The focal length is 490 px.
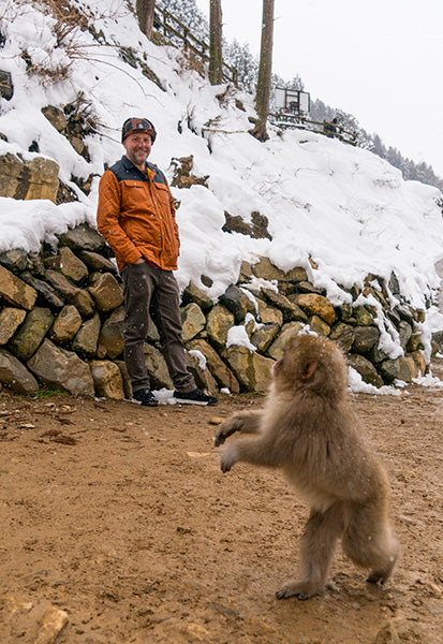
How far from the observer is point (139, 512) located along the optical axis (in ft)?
8.66

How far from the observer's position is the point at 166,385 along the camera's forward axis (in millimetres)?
5172

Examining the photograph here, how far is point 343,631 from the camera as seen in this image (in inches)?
72.6

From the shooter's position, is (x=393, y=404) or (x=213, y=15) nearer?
(x=393, y=404)

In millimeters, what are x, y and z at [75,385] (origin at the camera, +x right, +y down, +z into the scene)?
(-1346, 589, 4547)

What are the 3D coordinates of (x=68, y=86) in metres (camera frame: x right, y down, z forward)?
(-2.05, -3.14, 6.57)

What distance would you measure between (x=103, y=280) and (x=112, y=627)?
3676 mm

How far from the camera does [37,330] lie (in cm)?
446

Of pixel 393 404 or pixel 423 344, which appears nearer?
pixel 393 404

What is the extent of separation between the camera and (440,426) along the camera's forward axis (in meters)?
5.23

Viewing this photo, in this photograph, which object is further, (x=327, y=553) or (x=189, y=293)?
(x=189, y=293)

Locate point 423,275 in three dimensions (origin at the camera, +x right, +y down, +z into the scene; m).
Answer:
(4.08, -0.94, 9.98)

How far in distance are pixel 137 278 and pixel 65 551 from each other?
2843mm

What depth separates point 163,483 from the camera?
121 inches

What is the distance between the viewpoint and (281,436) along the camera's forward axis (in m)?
2.01

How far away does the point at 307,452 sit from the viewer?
6.56 feet

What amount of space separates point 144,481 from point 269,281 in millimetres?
4100

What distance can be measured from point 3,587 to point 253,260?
5.34 metres

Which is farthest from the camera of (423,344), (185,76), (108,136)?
(185,76)

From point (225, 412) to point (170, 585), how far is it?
9.66 ft

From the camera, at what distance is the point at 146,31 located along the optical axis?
1329cm

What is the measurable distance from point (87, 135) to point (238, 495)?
206 inches

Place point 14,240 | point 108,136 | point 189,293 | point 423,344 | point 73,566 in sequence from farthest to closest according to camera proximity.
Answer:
point 423,344 > point 108,136 > point 189,293 > point 14,240 > point 73,566
